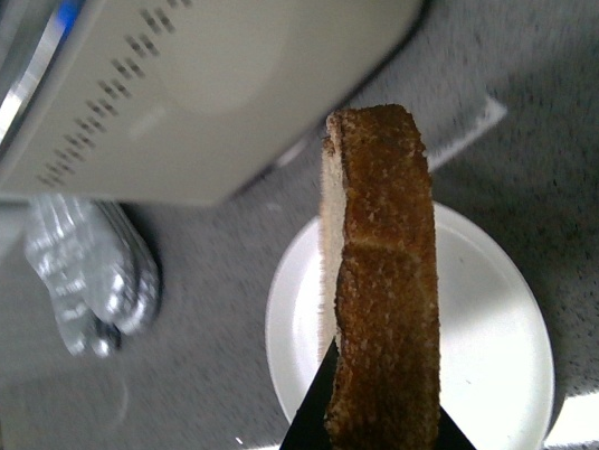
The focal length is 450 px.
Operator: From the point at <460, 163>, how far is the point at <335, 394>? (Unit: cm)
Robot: 20.9 cm.
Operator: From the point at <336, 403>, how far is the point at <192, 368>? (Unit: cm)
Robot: 37.3 cm.
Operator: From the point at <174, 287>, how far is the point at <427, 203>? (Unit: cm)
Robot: 38.4 cm.
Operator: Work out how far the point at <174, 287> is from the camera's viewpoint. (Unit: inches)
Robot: 16.7 in.
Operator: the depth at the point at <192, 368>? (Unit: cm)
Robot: 40.5 cm.
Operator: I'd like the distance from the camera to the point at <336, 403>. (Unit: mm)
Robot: 63 mm.
